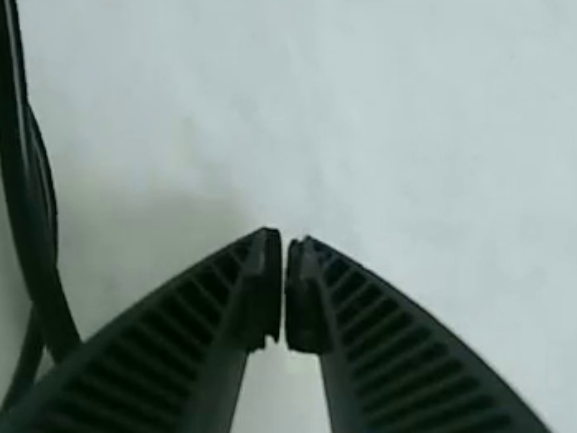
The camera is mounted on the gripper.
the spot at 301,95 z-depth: 16.3 cm.
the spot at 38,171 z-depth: 15.4 cm.
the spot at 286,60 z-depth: 16.2 cm.
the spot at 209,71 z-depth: 16.0 cm.
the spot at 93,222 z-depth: 16.1 cm.
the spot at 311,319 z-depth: 12.7 cm.
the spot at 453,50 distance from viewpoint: 16.7 cm.
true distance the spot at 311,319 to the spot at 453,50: 7.6 cm.
